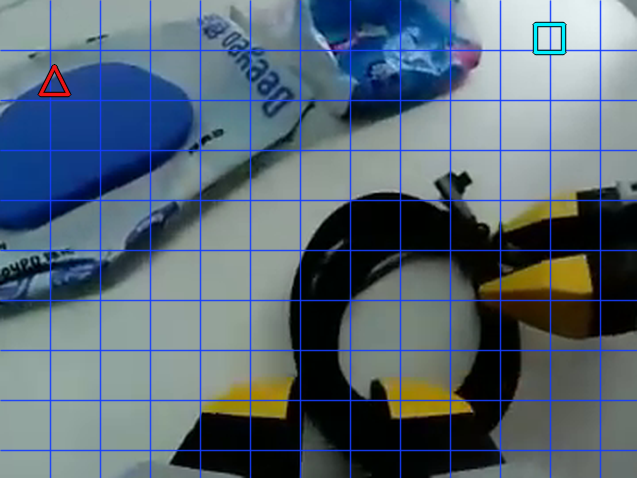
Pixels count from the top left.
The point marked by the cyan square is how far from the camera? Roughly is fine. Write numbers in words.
twenty-nine centimetres
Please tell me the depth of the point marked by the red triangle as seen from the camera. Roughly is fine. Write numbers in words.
sixteen centimetres
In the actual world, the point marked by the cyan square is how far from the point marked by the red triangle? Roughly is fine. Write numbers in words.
forty-two centimetres
